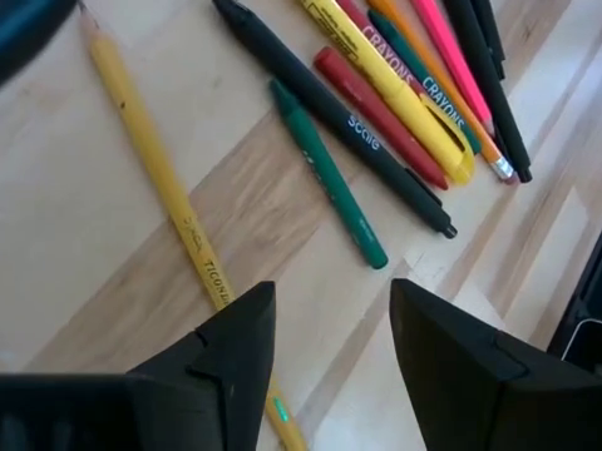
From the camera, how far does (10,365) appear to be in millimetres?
110

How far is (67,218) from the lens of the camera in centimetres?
11.6

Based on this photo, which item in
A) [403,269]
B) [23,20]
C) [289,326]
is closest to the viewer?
[23,20]

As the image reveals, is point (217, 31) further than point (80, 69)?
Yes

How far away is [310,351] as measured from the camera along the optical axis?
162 millimetres

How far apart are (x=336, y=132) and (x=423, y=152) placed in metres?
0.046

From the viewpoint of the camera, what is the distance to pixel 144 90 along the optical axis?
0.413ft

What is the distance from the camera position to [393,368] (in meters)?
0.186

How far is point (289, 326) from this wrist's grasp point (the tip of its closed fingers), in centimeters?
5.2

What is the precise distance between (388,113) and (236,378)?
139 mm

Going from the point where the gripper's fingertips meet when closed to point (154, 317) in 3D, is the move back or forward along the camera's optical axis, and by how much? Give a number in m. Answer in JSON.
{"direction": "forward", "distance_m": 0.020}

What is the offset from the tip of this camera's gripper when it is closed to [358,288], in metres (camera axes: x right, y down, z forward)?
(0.015, 0.007, 0.064)

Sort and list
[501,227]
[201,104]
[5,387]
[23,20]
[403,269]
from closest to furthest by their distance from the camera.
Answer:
1. [5,387]
2. [23,20]
3. [201,104]
4. [403,269]
5. [501,227]

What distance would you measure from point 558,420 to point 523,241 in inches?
8.58

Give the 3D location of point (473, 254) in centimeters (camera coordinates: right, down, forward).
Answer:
(9.1, 1.6, 21.5)

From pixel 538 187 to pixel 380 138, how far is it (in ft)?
0.429

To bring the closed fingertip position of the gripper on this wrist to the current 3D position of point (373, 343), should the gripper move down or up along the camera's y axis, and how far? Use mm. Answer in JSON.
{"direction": "down", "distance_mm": 32}

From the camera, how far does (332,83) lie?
162mm

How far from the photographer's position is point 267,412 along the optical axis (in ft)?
0.500

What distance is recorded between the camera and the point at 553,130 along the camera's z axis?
253 millimetres

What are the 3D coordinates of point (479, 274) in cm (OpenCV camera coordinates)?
(9.6, 2.7, 21.8)

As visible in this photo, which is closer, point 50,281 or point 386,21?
point 50,281

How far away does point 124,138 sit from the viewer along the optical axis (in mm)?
123

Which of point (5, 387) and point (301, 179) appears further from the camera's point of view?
point (301, 179)

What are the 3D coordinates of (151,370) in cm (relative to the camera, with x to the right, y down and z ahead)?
(-2.2, 2.2, 6.0)

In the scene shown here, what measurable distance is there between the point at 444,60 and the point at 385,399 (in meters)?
0.163

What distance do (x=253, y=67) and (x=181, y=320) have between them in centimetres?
9.2
